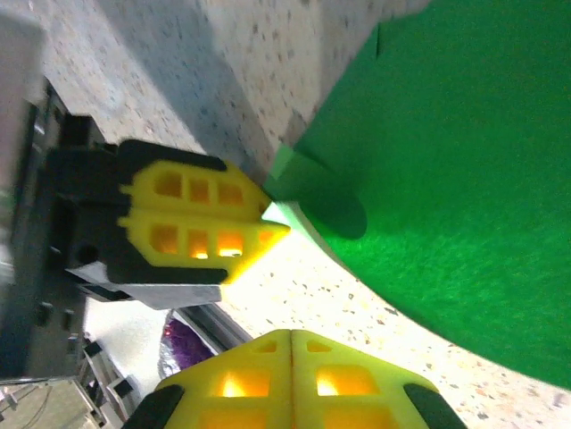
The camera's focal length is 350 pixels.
Roughly how far is the spot at [96, 93] from the spot at [429, 100] in the actual scene? About 21.2 centimetres
Roughly how far is the spot at [388, 113] from the spot at [297, 155] in the actual scene? About 3.9 centimetres
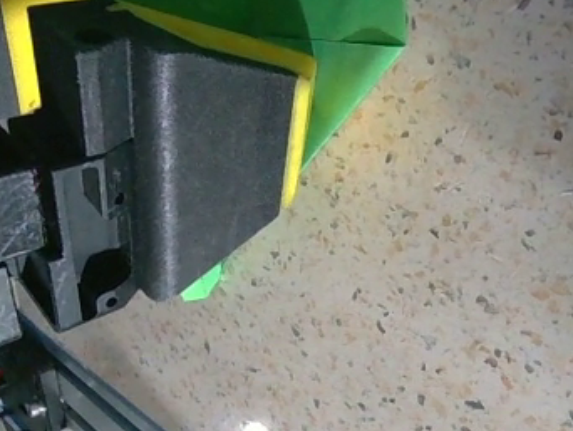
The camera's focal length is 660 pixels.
Roughly how far is the spot at [260, 363] from the spot at [500, 94] in the actual scene? About 13.4 centimetres
Roughly how far is the spot at [453, 49] from the spot at [459, 91] in the actual scene? About 0.9 centimetres
